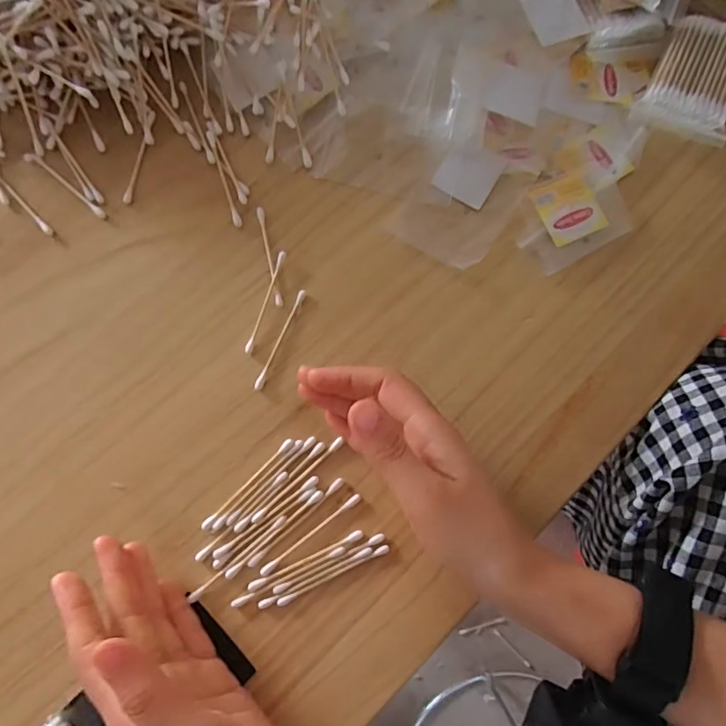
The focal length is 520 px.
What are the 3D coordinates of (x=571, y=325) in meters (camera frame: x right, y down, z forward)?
(0.134, -0.023, 0.327)

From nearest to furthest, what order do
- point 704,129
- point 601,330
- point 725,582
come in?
point 725,582, point 601,330, point 704,129

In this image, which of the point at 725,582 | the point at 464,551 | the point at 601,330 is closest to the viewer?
the point at 464,551

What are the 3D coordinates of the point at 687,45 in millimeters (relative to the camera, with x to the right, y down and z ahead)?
(230, -223, 368)

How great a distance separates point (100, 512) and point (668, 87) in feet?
1.514

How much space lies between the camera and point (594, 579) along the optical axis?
23.3 cm

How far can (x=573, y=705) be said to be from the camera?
230 millimetres

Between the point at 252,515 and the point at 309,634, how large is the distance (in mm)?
73

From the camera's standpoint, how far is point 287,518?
0.296 m

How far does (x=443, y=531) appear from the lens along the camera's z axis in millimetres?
227

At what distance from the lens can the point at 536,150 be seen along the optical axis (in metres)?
0.359

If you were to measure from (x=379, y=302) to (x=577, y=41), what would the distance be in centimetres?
24.5

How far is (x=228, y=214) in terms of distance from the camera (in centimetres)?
34.7

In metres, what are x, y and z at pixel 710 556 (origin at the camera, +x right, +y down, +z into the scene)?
(0.185, 0.103, 0.260)

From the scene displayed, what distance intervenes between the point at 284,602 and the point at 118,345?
7.05 inches

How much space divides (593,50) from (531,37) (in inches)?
1.83

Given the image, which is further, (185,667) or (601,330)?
(601,330)

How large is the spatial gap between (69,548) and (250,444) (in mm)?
113

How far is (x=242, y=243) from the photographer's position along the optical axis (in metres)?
0.342

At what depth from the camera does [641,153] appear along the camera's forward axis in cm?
35.9

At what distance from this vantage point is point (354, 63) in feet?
1.216

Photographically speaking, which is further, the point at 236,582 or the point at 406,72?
the point at 406,72

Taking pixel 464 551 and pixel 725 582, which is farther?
pixel 725 582
